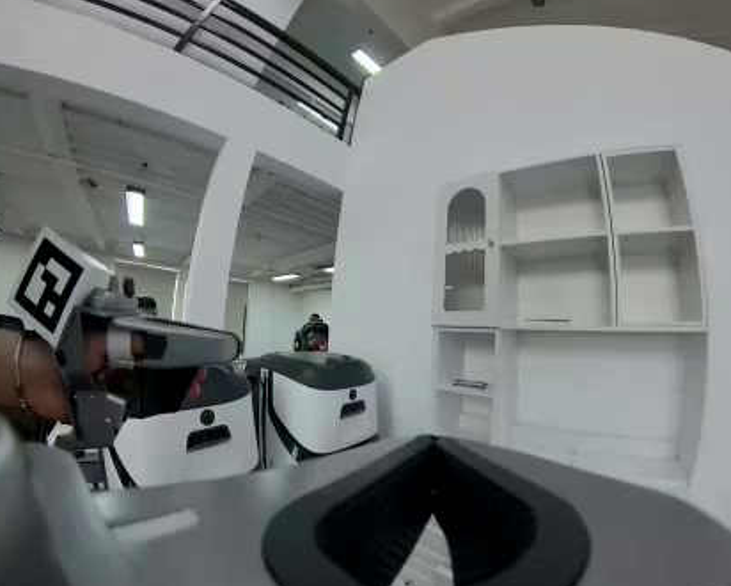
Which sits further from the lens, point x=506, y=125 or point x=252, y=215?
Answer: That would be point x=252, y=215.
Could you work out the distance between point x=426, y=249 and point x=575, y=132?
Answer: Best guess: 98.3 centimeters.
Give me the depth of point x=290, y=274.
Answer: Depth: 641.4 centimeters.
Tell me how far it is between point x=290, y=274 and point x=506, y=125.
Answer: It comes to 581.2 centimeters.
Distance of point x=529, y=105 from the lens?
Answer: Somewhere near 108.8 centimeters.
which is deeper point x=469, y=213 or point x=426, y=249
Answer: Point x=426, y=249 is further.
